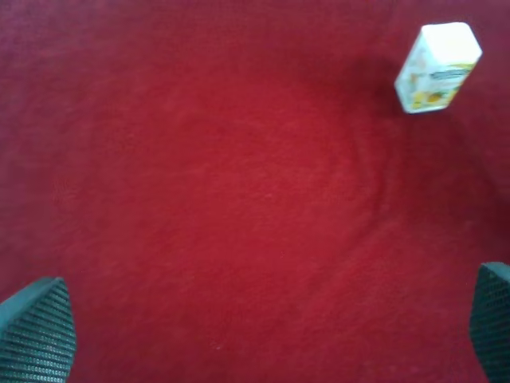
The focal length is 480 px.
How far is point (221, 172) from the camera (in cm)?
44.4
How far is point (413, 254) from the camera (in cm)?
42.1
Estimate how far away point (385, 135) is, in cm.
47.5
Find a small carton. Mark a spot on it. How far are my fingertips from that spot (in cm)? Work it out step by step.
Where the fingertips would meet: at (272, 305), depth: about 12.0 cm
Small carton: at (443, 56), depth: about 42.4 cm
Forward = object depth - fingertip depth = 42.4 - 12.0 = 30.4 cm
Right of the fingertips: about 15.7 cm
Down from the fingertips: about -14.5 cm
Total distance = sqrt(forward^2 + right^2 + down^2) = sqrt(30.4^2 + 15.7^2 + (-14.5)^2) = 37.2 cm
